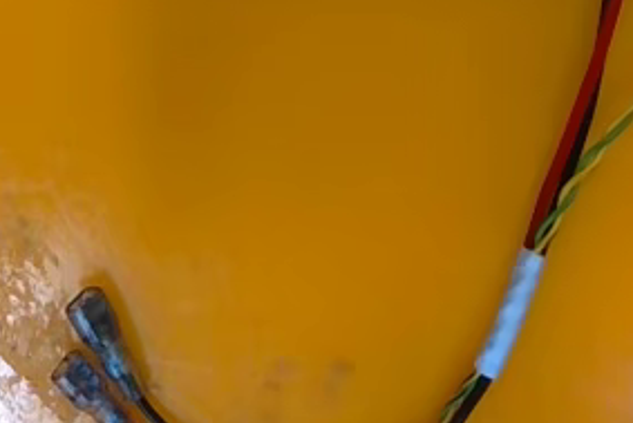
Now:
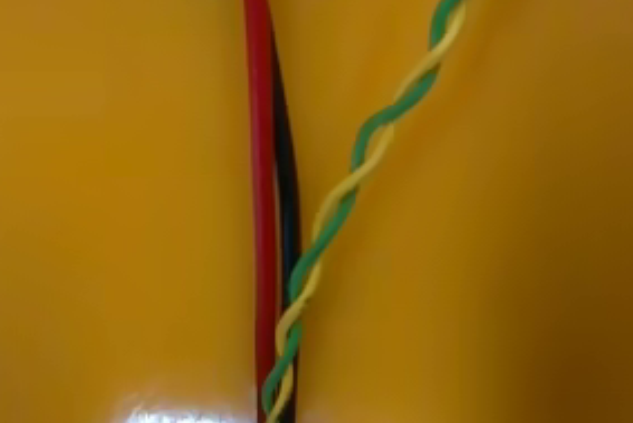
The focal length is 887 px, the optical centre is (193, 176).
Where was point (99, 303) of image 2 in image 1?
[455, 161]
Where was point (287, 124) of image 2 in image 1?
[600, 77]
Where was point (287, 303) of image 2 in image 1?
[569, 178]
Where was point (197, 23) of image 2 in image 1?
[570, 13]
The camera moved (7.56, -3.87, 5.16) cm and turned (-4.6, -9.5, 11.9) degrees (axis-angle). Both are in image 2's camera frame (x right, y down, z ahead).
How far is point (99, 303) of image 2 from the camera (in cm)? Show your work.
Same point in image 1: (455, 161)
Lens distortion: small
Corrected for the turn = (455, 161) rotated by (4.6, 9.5, -11.9) degrees = (609, 13)
Parallax in x = 609 - 99 = 510 px
Pixels from centre = 609 - 193 = 416 px
Depth = (focal length * move right - pixels from centre * move ahead) / parallax = (887 * 7.56 - 416 * 5.16) / 510 = (6705.72 - 2146.56) / 510 = 4559.16 / 510 = 8.9 cm
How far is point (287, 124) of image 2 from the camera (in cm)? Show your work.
Same point in image 1: (600, 77)
Lens distortion: small
Corrected for the turn = (600, 77) rotated by (4.6, 9.5, -11.9) degrees = (761, -117)
Parallax in x = 761 - 287 = 474 px
Pixels from centre = 761 - 193 = 568 px
Depth = (focal length * move right - pixels from centre * move ahead) / parallax = (887 * 7.56 - 568 * 5.16) / 474 = (6705.72 - 2930.88) / 474 = 3774.84 / 474 = 8.0 cm
